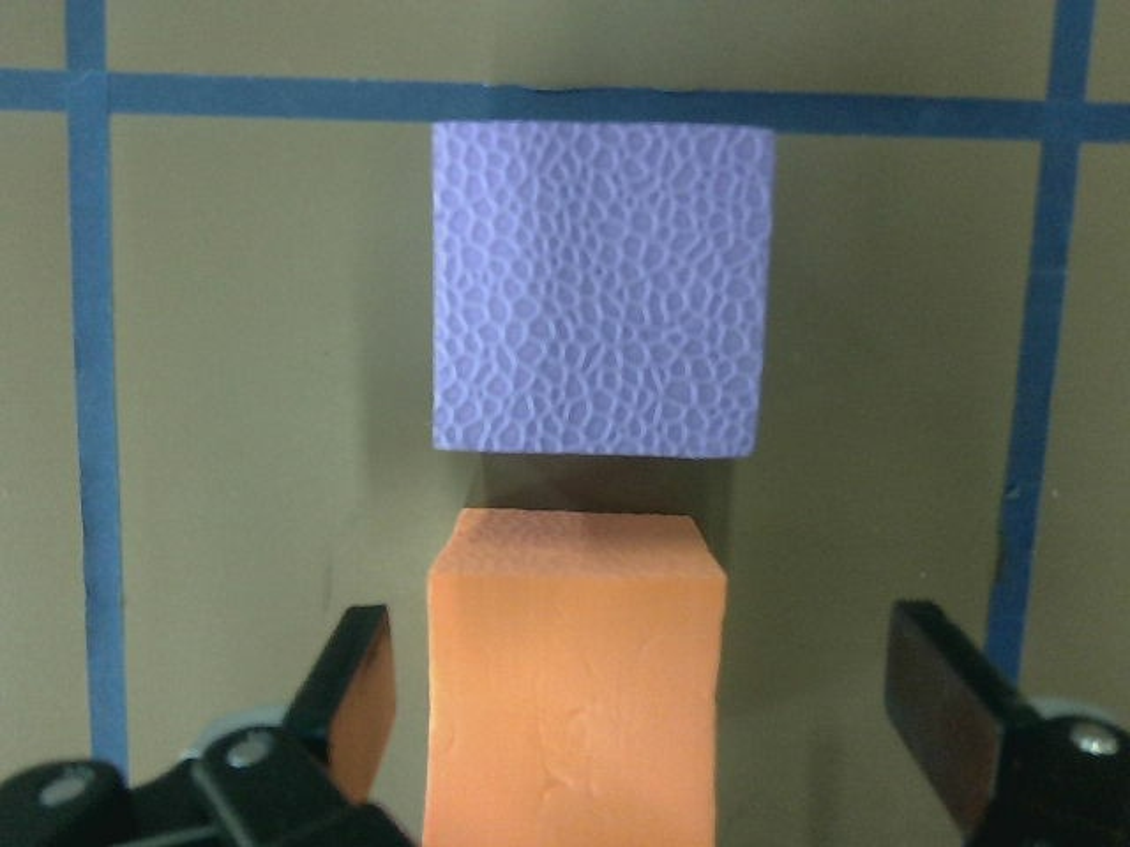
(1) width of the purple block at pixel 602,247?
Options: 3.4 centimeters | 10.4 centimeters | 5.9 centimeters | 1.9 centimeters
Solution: 5.9 centimeters
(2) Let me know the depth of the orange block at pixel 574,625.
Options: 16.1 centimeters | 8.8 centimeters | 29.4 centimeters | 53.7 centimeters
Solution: 16.1 centimeters
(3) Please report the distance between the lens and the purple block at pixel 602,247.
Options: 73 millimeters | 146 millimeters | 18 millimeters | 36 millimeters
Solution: 146 millimeters
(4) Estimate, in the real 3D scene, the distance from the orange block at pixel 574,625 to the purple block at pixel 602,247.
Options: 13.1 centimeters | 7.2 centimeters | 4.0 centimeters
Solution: 7.2 centimeters
